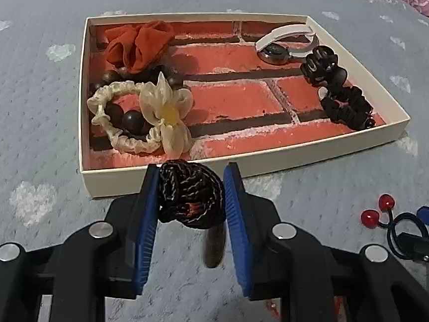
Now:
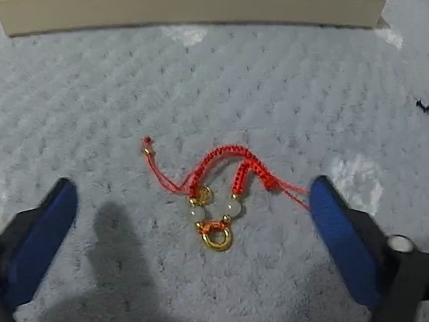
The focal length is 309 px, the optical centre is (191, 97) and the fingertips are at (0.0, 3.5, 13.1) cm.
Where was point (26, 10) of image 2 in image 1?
[116, 180]
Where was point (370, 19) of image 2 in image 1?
[395, 135]
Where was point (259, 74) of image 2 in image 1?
[329, 221]
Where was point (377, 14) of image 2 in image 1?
[401, 130]
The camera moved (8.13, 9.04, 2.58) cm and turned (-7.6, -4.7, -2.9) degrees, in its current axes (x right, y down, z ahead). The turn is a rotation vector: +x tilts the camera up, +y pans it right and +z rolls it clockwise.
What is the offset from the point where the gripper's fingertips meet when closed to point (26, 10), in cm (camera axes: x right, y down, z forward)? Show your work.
Match in image 1: (116, 180)
Lens distortion: too large to triangulate
Depth by eye ≈ 19.1 cm
Right of the camera ≈ -11.8 cm
Down from the camera ≈ -6.2 cm
From the fingertips = (right, down, depth) − fingertips = (-11.8, -6.2, 19.1) − (0.0, 3.5, 13.1) = (-11.8, -9.7, 6.0) cm
Is that point where the fingertips would close? no
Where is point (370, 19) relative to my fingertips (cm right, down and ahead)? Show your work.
Match in image 1: (395, 135)
Lens distortion: too large to triangulate
Depth by eye ≈ 24.5 cm
Right of the camera ≈ 16.6 cm
Down from the camera ≈ -7.2 cm
From the fingertips = (right, down, depth) − fingertips = (16.6, -7.2, 24.5) − (0.0, 3.5, 13.1) = (16.6, -10.7, 11.4) cm
Is that point where the fingertips would close? no
